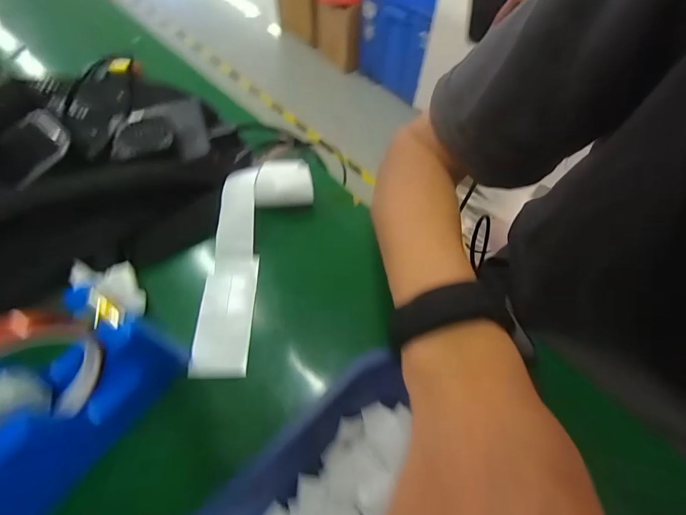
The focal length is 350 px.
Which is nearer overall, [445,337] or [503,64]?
[445,337]

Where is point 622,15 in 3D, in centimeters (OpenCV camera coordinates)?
(11.7, -10.1, 14.5)

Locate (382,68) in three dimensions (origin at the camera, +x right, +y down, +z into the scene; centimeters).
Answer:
(17.8, -84.1, 154.3)

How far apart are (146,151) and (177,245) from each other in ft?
0.251

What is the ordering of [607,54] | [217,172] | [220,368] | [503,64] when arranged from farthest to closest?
[217,172]
[220,368]
[503,64]
[607,54]

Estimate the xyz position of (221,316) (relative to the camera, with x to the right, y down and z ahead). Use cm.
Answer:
(-9.3, 4.5, 26.3)

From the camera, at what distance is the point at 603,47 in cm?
15.8

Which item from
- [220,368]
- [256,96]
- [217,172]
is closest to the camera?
[220,368]

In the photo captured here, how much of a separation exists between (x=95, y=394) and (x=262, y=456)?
0.329 feet

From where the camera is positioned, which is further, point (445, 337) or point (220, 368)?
point (220, 368)

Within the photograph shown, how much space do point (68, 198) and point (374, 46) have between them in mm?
1609

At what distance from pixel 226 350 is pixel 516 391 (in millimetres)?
190

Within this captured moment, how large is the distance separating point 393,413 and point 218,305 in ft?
0.492

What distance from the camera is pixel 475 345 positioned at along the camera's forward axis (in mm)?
153

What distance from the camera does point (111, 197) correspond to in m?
0.258

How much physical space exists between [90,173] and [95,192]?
0.014 m

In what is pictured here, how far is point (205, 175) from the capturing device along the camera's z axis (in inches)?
11.54

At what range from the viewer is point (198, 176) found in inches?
11.39

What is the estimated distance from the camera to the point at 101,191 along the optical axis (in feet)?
0.831

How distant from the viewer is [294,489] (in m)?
0.200

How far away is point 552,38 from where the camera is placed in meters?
0.168

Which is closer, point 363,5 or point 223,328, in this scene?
point 223,328

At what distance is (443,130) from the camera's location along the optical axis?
0.245 metres
